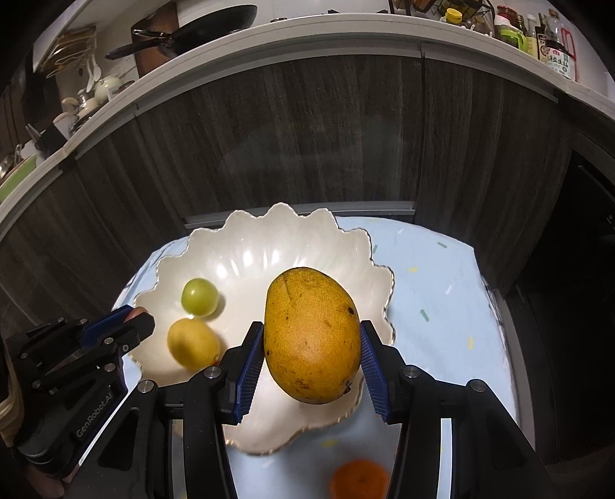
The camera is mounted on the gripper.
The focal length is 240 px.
1. What is the depth of the mango at (312, 334) relative to the cloth at (442, 288), as seen from the camera: closer or farther?
Closer
2. With the gripper fingers opening to 9 cm, is the mango at (312, 334) too wide to fit between them? Return a boolean.
False
3. The mango at (312, 334) stays put; if you carried the cloth at (442, 288) there, would you move it right or left across the image?
Left
